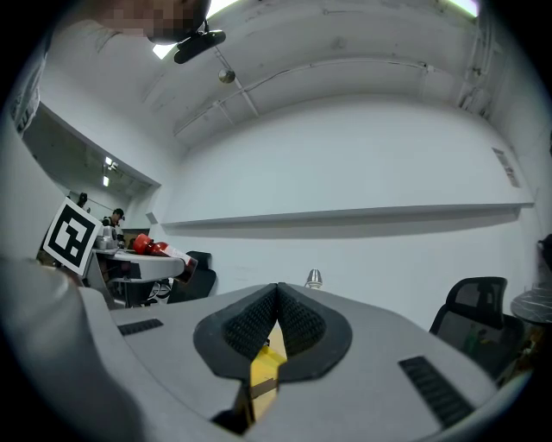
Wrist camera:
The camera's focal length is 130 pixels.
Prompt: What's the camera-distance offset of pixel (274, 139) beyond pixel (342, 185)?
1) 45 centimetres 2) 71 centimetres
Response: 1

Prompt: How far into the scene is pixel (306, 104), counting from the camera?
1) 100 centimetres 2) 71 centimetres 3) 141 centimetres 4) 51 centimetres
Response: 3

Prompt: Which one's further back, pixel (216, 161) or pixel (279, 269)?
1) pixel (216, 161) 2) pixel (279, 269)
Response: 1

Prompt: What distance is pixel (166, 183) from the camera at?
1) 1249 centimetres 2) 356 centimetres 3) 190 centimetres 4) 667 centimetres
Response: 3

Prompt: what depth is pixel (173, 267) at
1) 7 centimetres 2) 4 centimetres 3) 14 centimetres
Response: 3

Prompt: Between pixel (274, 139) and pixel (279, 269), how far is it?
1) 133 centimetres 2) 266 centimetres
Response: 1

